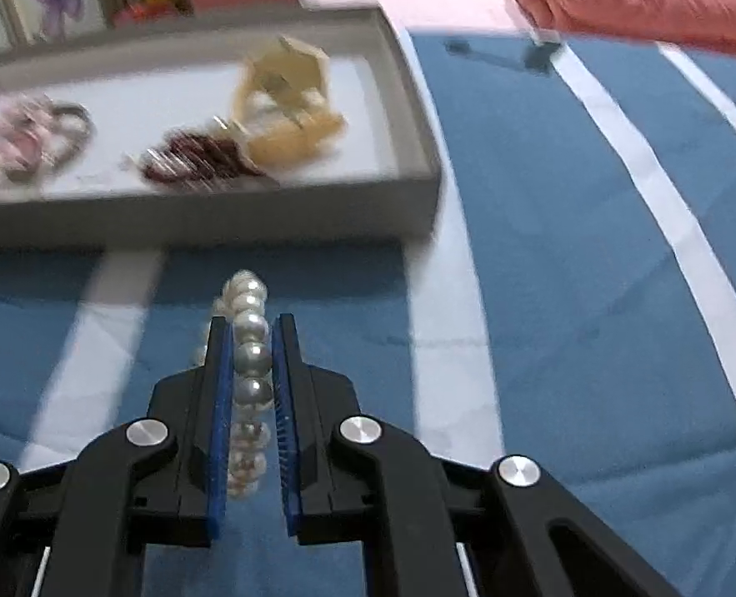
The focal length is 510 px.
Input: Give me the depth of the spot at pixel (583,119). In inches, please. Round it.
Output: 11 inches
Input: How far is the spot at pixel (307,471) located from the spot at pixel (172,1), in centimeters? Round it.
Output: 216 centimeters
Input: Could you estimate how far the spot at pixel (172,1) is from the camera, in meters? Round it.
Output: 1.70 meters
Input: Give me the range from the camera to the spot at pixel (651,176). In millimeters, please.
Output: 249 millimeters
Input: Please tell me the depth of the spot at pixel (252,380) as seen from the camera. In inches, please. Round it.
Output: 5 inches
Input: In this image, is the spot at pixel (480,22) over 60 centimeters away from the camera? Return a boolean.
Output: true
